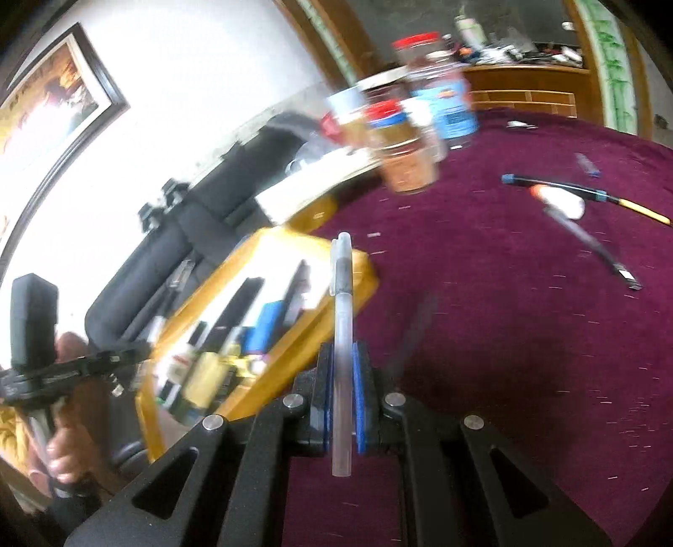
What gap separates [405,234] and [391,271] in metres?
0.058

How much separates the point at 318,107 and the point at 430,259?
1.731 m

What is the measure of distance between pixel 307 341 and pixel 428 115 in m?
0.387

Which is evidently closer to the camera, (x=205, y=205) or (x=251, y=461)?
(x=251, y=461)

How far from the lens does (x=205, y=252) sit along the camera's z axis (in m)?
1.071

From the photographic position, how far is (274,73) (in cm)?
121.6

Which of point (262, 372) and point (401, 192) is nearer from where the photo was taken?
point (262, 372)

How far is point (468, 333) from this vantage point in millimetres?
186

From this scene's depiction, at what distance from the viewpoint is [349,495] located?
139mm

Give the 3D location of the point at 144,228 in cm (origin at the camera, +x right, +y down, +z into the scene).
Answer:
(-97.2, -28.1, 100.5)

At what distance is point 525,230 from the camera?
0.217 m

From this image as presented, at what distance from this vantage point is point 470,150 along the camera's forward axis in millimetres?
364

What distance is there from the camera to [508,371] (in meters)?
0.150

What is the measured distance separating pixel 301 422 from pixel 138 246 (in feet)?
4.573

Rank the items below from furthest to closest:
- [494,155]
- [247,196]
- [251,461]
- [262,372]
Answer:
[247,196] > [494,155] > [262,372] > [251,461]

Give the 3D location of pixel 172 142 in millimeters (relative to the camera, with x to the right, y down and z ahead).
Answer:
(-896, -769, 1026)

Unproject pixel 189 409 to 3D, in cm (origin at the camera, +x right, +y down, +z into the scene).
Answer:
(-17.6, 14.8, 24.2)

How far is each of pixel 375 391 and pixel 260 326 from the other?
21.7cm

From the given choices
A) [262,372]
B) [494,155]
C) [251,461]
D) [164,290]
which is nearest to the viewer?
[251,461]

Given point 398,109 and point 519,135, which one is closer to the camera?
point 398,109

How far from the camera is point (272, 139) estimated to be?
1.211 meters

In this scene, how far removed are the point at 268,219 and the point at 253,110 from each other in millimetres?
759

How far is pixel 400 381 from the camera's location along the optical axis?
18.8 centimetres
